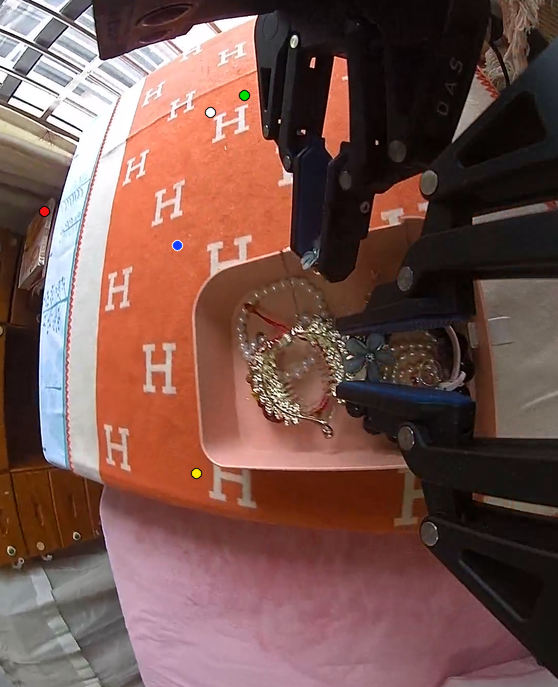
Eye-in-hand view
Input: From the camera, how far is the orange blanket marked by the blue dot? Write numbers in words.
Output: Twenty-nine centimetres
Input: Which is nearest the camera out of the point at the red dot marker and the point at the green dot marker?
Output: The point at the green dot marker
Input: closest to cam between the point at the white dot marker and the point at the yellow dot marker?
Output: The point at the yellow dot marker
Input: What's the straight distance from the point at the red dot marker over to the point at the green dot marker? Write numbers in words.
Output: Eighty-two centimetres
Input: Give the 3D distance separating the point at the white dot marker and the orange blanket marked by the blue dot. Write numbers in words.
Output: Eighteen centimetres
